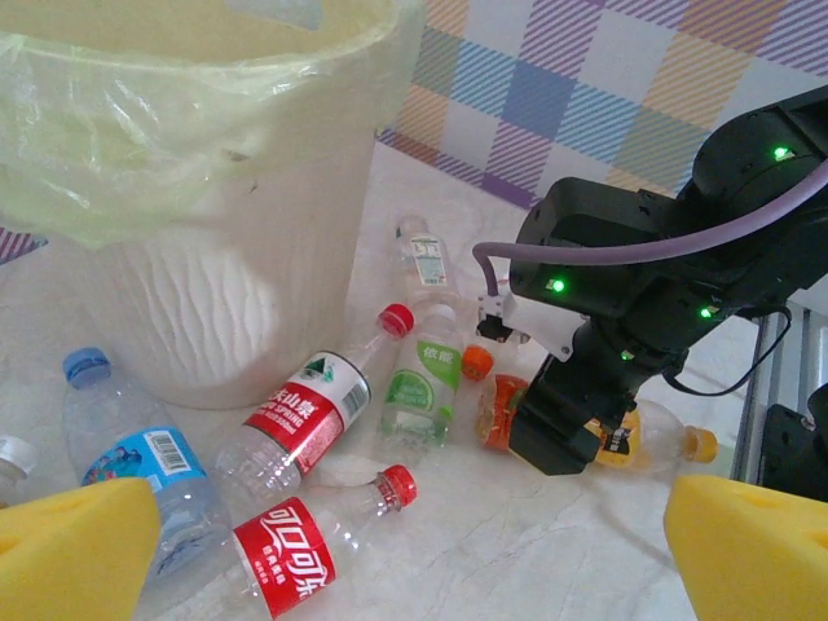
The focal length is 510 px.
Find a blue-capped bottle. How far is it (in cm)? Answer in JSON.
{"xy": [130, 453], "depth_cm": 33.2}
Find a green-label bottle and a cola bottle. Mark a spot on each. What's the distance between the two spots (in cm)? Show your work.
Green-label bottle: at (417, 388), depth ≈ 41.6 cm
Cola bottle: at (291, 556), depth ≈ 31.1 cm
Offset across the image ≈ 11.9 cm
Depth offset = 41.6 - 31.1 = 10.5 cm
Straight-line distance = √(offset across the image² + depth offset²) = √(11.9² + 10.5²) = 15.9 cm
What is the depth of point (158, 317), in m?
0.348
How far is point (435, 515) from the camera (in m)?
0.404
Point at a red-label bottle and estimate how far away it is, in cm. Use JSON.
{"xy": [304, 414], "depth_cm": 37.9}
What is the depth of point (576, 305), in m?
0.280
